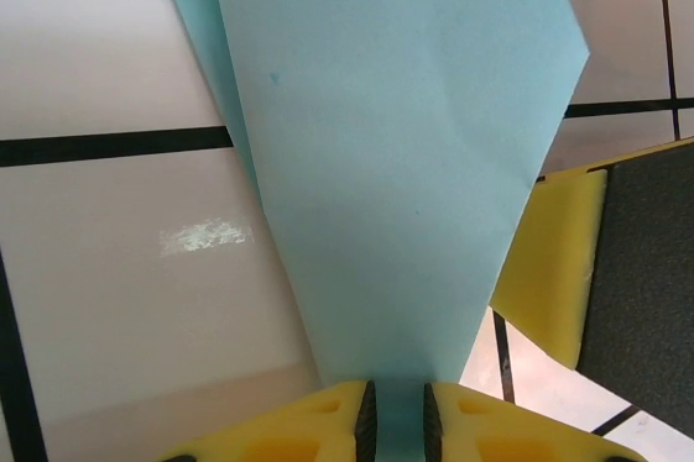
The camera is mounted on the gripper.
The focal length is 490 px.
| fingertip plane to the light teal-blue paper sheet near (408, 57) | 0.028 metres. |
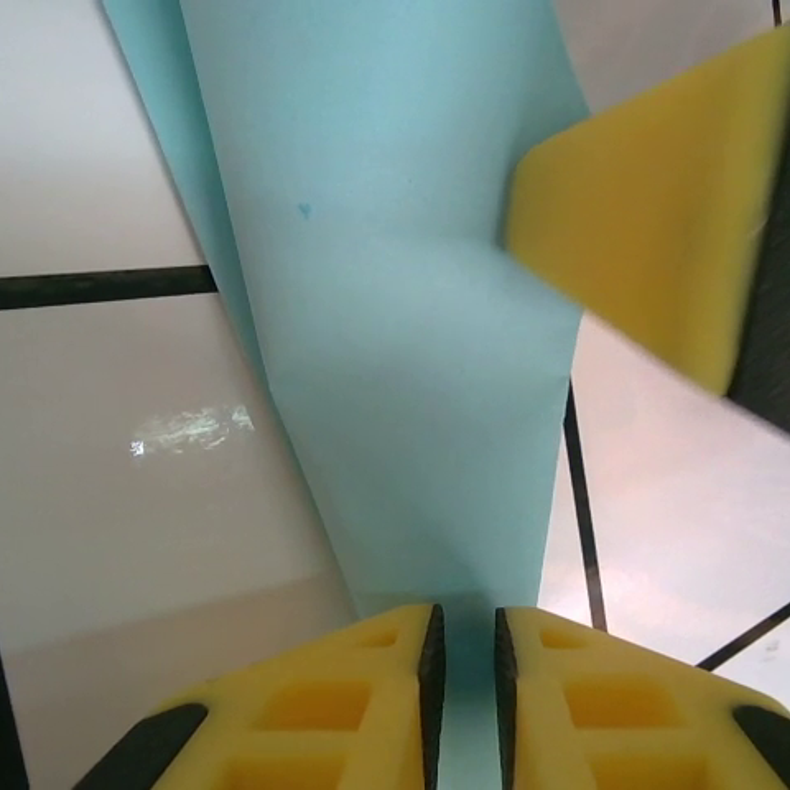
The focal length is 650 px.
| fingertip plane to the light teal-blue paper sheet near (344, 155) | 0.034 metres. |
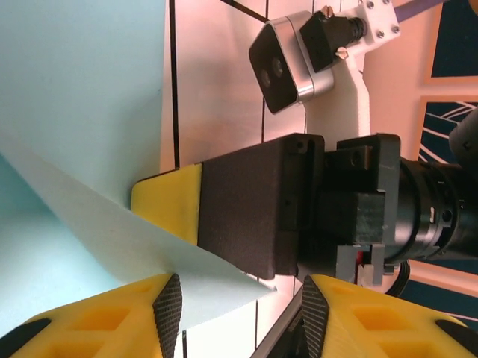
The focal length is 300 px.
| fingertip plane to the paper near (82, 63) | 0.050 metres. |
